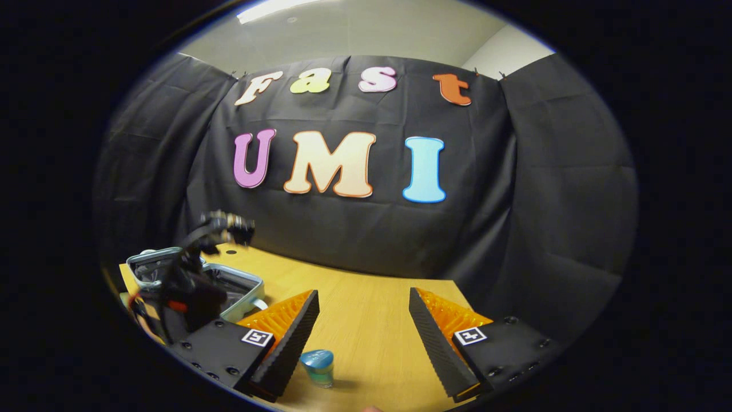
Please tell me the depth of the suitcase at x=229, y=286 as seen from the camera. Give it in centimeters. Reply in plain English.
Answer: The suitcase at x=229, y=286 appears at a camera distance of 39.3 centimeters.
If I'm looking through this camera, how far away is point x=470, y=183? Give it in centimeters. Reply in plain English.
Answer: In camera coordinates, point x=470, y=183 has a depth of 70.4 centimeters.
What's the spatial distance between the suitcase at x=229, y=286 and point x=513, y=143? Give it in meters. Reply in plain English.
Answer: The actual distance between the suitcase at x=229, y=286 and point x=513, y=143 is close to 1.420 meters.
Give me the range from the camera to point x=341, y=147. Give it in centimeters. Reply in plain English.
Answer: Measured from the camera, point x=341, y=147 is 72.7 centimeters away.
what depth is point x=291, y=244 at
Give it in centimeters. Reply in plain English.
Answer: Along the camera's viewing axis, point x=291, y=244 is 76.3 centimeters out.
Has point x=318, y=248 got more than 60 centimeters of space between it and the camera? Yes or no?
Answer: Yes.
